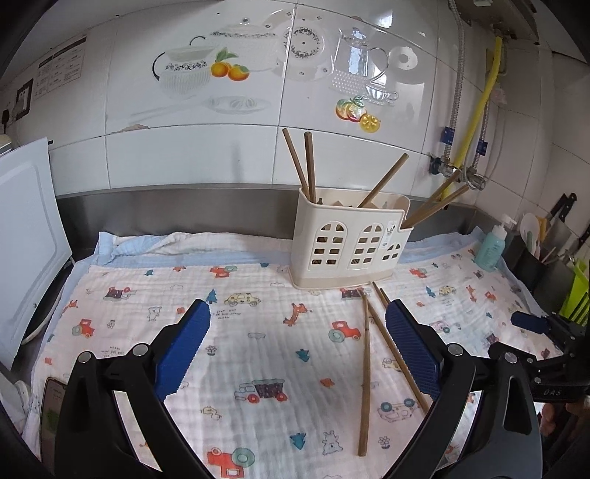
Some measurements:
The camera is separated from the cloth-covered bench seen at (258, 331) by 26.3 cm.
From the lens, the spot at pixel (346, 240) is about 30.7 cm away.
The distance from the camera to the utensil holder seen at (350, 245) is 31.6 cm.
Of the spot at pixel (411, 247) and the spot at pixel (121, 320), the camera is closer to the spot at pixel (121, 320).
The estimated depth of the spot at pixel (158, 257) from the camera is 34.8 cm.
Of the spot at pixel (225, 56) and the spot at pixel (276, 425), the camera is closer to the spot at pixel (276, 425).
